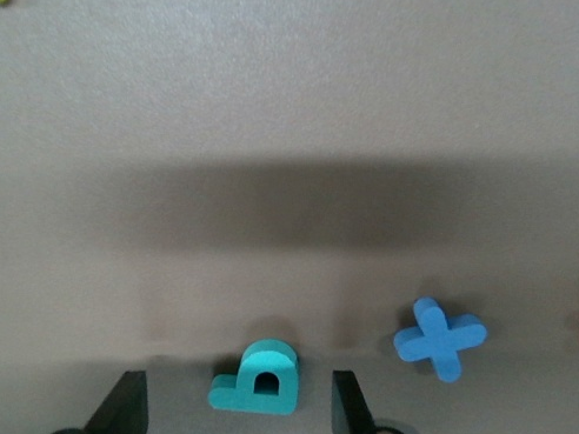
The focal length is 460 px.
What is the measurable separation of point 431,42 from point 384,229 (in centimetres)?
6.1

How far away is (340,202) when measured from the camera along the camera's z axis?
15.4 cm

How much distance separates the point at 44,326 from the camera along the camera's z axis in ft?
0.52

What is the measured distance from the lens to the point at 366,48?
5.57 inches

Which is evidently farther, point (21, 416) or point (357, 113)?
point (21, 416)

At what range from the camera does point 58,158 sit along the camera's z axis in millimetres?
146

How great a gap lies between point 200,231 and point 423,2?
0.10 m

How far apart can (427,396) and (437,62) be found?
0.12 meters

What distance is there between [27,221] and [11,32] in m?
0.06

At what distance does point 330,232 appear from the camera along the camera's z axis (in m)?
0.16

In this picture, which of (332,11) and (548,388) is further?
(548,388)

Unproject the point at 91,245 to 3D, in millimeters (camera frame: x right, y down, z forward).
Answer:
(-68, 10, 153)

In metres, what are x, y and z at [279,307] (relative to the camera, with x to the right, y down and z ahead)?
(-0.004, 0.032, 0.161)

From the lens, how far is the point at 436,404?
0.569ft

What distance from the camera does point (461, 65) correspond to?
0.14 meters

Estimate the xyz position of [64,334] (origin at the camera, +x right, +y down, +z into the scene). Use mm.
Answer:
(-82, 43, 160)

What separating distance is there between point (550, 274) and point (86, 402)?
0.574 ft

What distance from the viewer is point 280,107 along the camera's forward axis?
0.14 meters

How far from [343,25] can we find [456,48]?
0.04m

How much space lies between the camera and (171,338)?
0.16 m
